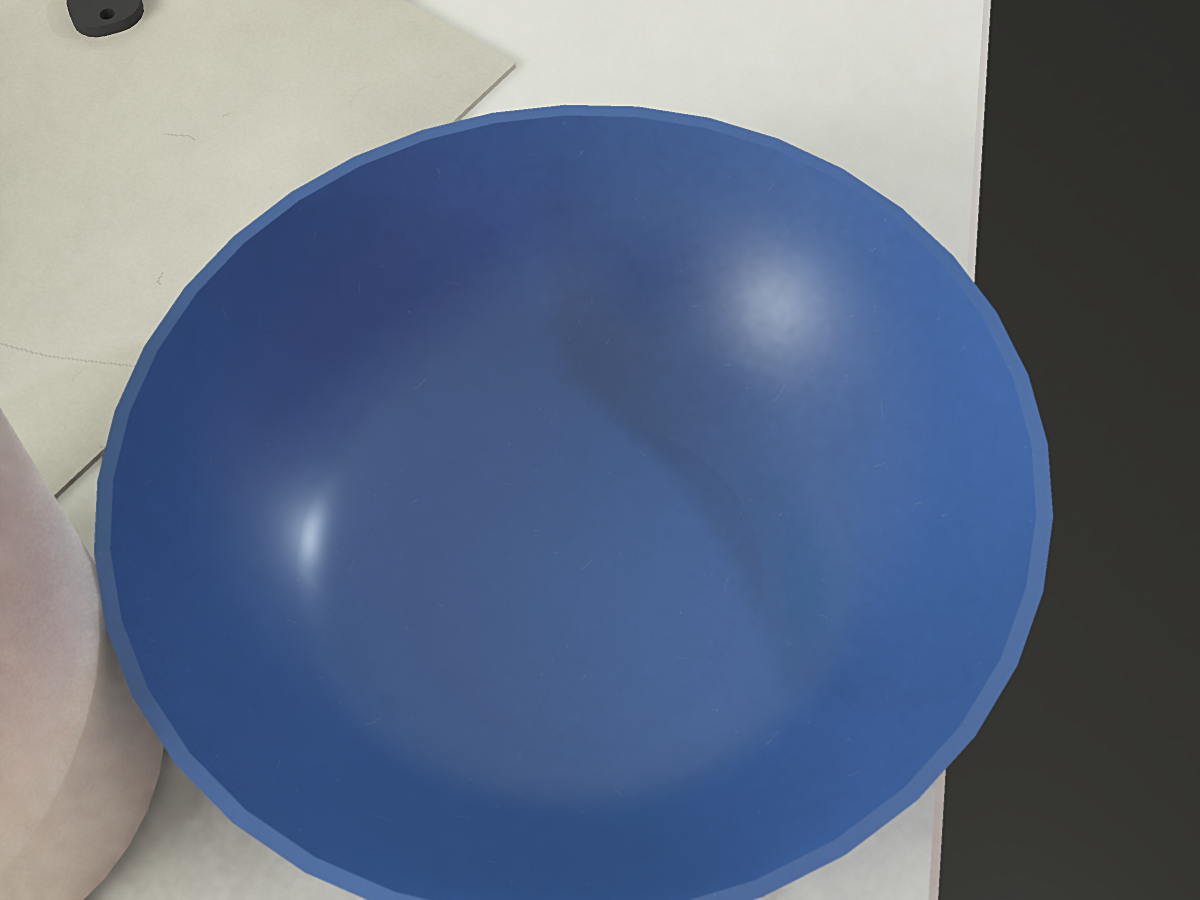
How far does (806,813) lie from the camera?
0.32m

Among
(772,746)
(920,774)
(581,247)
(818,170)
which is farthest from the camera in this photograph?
(581,247)

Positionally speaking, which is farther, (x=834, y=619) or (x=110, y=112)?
(x=110, y=112)

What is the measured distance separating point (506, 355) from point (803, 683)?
10.0 cm

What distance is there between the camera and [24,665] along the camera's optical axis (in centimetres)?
28.7

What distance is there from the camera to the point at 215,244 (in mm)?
423

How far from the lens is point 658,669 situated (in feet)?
1.18

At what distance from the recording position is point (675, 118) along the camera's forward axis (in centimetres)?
37.5

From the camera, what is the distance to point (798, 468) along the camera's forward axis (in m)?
0.38

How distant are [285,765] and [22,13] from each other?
9.49 inches

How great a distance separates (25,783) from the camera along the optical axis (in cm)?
30.1

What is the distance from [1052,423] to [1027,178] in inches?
7.65

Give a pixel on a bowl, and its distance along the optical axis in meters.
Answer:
(573,514), 0.378 meters

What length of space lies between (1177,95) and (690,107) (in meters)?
0.88

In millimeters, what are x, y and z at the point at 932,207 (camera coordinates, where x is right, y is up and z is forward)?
(79, 58, 422)

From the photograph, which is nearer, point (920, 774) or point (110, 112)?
point (920, 774)

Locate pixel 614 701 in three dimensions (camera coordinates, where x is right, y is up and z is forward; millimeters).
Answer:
(3, -50, 355)

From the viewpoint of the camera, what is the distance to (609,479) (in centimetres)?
38.2
